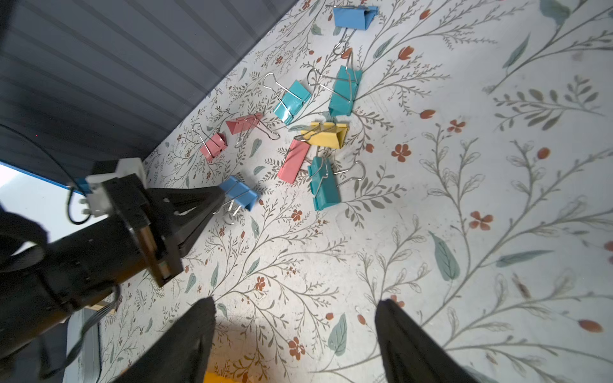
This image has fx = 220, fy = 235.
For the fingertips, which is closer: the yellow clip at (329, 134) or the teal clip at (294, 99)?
yellow clip
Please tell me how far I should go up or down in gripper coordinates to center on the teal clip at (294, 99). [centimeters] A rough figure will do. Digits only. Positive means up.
6
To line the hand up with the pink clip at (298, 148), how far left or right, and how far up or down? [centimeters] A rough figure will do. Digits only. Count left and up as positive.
0, 1
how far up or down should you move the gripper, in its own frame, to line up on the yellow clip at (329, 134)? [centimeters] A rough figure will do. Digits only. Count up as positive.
3
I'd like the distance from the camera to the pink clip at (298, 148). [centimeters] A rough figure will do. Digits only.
27
